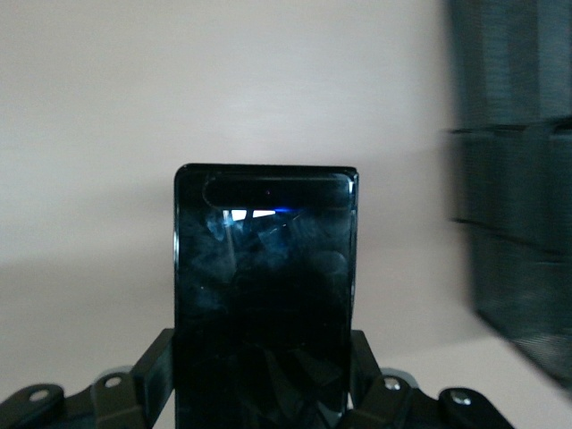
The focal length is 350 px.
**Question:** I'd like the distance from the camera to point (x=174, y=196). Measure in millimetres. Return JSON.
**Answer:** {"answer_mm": 131}

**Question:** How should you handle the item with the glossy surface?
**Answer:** Grip it gently by its edges.

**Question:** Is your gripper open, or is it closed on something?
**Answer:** Closed on an object.

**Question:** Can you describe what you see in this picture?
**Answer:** A glossy black phone-like slab stands upright between two black gripper fingers against a plain pale background, with a blurry dark mesh-like object at the right.

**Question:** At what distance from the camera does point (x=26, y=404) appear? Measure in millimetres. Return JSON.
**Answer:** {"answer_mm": 98}

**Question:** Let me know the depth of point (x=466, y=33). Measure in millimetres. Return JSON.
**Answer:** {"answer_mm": 302}

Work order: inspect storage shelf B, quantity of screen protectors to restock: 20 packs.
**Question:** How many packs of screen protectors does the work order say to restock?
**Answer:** 20 packs

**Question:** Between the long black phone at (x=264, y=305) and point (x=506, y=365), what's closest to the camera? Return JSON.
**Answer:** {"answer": "long black phone at (x=264, y=305)"}

